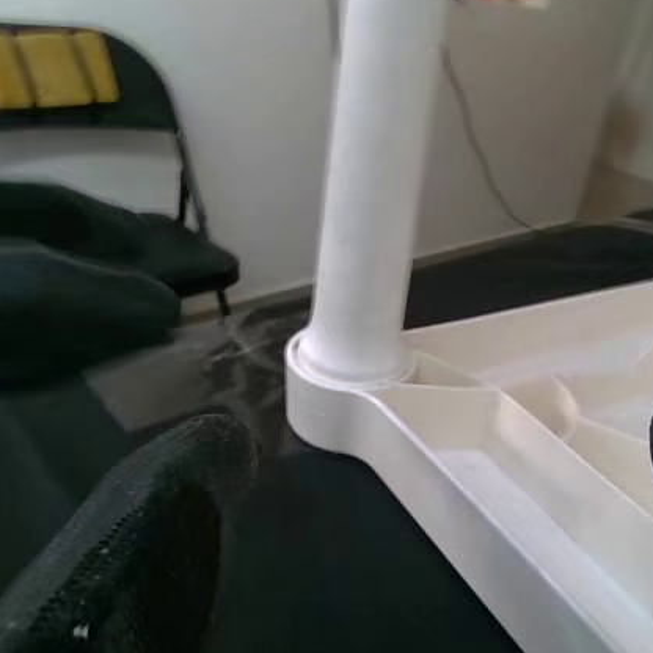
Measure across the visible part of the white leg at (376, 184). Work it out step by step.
Real span ≈ 3.8 cm
Edges: (327, 179), (419, 190)
Apparent span = √((419 − 327)² + (190 − 179)²) = 93 px
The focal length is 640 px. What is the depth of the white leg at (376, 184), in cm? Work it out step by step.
Depth = focal length × real span ÷ apparent span = 640 × 3.8 ÷ 93 = 26.2 cm
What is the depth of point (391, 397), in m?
0.285
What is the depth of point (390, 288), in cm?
28.0
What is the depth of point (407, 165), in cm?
25.7
